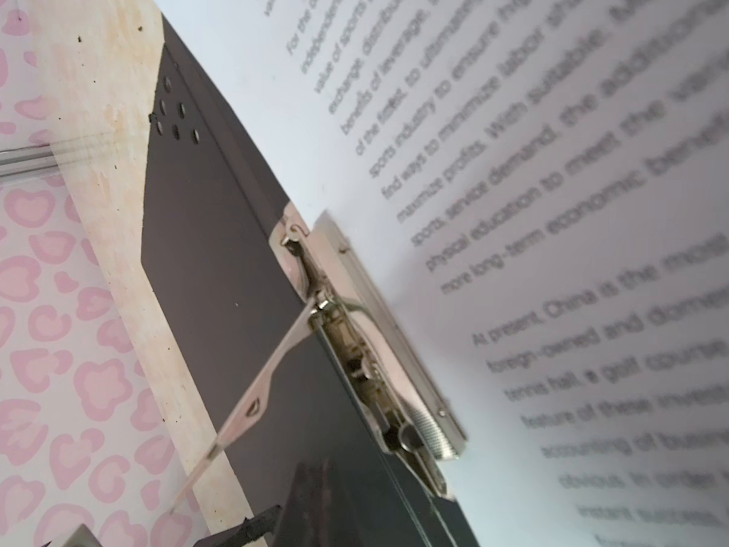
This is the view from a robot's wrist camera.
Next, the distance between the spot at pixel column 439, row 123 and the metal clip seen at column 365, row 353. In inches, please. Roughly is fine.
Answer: Around 3 in
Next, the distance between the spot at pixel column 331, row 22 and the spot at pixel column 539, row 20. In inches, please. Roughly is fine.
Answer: Around 2 in
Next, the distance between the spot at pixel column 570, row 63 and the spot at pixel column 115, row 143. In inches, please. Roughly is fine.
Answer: Around 13 in
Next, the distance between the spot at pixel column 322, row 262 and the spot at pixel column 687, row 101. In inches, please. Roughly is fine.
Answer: Around 3 in
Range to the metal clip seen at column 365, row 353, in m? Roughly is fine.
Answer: Around 0.12 m
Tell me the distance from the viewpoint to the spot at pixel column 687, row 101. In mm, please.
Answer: Around 58 mm
